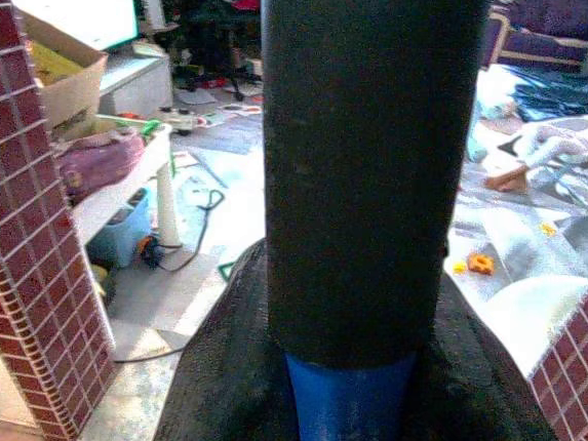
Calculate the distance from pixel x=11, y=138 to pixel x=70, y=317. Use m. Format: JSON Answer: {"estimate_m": 0.350}
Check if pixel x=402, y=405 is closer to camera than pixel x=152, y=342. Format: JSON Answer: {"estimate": true}
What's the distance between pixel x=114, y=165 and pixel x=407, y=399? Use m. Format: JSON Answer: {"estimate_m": 0.904}
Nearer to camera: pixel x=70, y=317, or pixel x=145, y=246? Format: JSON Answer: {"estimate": "pixel x=70, y=317"}
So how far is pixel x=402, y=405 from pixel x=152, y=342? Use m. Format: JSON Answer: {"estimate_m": 1.097}
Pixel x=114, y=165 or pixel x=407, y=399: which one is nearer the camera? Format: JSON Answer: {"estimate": "pixel x=407, y=399"}
